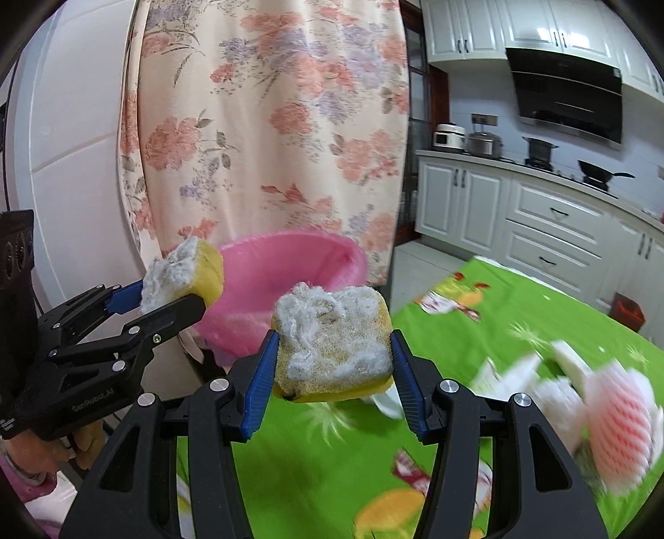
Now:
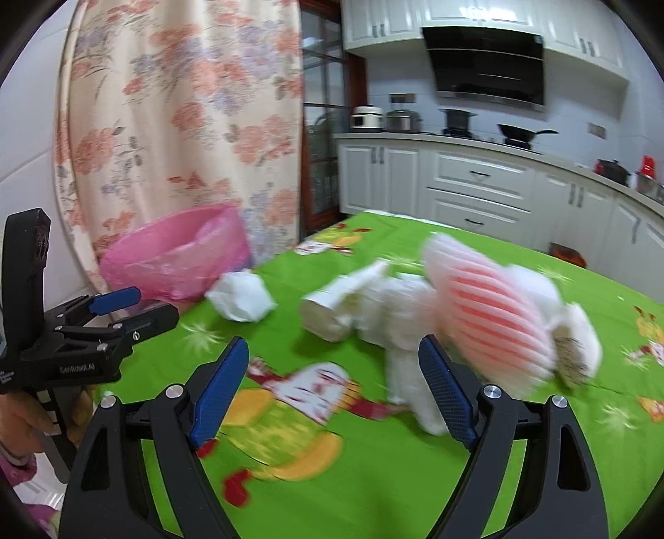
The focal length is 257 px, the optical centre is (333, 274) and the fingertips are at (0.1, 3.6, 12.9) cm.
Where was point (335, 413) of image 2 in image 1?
[480, 512]
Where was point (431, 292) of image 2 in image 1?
[585, 406]
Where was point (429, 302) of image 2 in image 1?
[583, 416]
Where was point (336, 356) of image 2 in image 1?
[484, 453]
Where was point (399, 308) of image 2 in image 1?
[558, 419]
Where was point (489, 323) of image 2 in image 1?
[626, 446]
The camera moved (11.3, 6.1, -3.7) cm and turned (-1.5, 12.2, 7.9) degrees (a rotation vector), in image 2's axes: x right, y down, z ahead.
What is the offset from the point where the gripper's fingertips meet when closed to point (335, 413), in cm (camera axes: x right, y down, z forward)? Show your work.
Match in image 1: (480, 512)
Lens distortion: too large to triangulate
Depth by eye ≈ 17.3 cm
Right of the camera ≈ 0.2 cm
Down from the camera ≈ 10.5 cm
From the fingertips = (right, down, depth) − fingertips = (0.2, 10.5, 17.3) − (0.1, 3.6, 12.9) = (0.1, 6.9, 4.4) cm
Would closing now pinch that exact spot? no
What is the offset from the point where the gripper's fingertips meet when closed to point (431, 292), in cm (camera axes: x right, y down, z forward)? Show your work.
Match in image 1: (585, 406)
Lens distortion: too large to triangulate
Depth by eye ≈ 18.8 cm
Right of the camera ≈ 7.6 cm
Down from the camera ≈ 1.4 cm
From the fingertips = (right, down, depth) − fingertips = (7.6, 1.4, 18.8) − (0.1, 3.6, 12.9) = (7.5, -2.2, 5.9) cm
Would closing now pinch that exact spot? no
